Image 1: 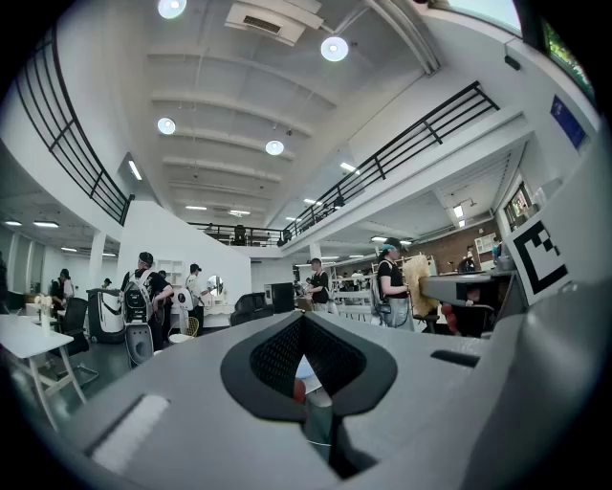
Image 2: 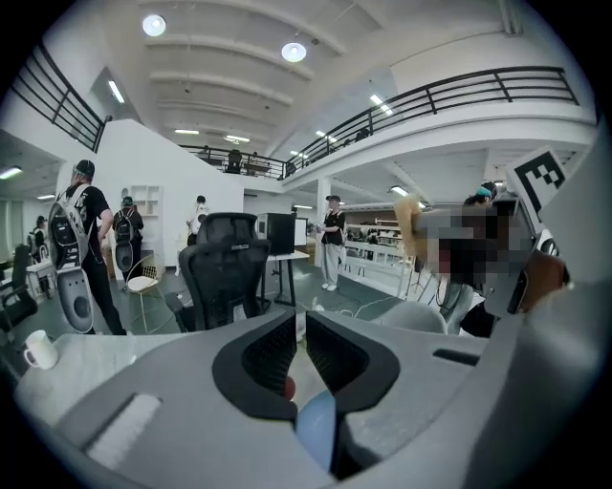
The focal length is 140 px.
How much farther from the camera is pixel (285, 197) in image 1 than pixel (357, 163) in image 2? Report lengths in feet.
13.2 ft.
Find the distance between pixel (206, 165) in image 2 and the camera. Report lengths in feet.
8.7 ft.
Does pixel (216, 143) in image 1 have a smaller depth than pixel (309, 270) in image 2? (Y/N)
N.
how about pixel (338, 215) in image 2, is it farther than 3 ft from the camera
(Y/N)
Y.
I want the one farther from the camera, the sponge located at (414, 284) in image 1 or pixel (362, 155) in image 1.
Pixel (362, 155) in image 1.
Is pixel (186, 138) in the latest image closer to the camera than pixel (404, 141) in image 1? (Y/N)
N.
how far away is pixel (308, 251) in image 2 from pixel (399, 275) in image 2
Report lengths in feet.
8.4 ft.
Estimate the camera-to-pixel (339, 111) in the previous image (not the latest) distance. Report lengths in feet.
11.6 ft.
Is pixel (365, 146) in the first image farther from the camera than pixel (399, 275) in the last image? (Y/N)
Y.
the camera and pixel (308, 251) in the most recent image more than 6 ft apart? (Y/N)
Y.
